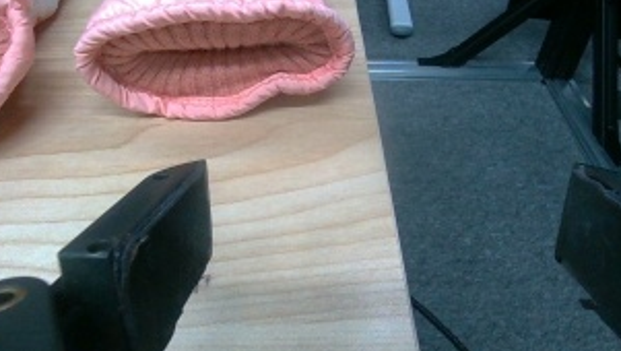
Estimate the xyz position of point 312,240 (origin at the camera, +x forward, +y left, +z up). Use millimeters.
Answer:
(148, -1, -21)

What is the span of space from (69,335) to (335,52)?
139mm

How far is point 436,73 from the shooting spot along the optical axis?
4.049 ft

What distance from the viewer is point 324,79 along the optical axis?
7.16 inches

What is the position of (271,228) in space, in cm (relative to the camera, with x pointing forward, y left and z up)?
(15.1, 1.3, -1.7)

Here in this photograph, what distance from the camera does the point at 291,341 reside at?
126mm

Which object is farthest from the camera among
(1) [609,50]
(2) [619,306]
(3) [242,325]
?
(1) [609,50]

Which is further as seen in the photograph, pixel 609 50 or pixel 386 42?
pixel 386 42

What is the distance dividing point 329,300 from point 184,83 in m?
0.104

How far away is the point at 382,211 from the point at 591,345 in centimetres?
77.4

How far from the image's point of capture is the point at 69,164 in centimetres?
17.2

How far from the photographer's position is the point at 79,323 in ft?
0.216

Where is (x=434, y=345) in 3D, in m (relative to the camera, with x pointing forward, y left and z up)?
(0.731, -0.205, -0.280)

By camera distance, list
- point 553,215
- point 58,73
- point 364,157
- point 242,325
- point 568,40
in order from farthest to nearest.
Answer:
1. point 568,40
2. point 553,215
3. point 58,73
4. point 364,157
5. point 242,325

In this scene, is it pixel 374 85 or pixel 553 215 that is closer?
pixel 553 215

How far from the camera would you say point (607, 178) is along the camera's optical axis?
8.0 cm

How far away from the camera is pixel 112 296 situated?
6.4 centimetres

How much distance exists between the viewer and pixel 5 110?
192 millimetres

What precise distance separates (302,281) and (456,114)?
3.496 feet

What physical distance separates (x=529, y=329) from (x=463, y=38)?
0.922 meters

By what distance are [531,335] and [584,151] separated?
0.520 m

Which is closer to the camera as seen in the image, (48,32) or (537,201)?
(48,32)

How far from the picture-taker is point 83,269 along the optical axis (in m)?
0.063
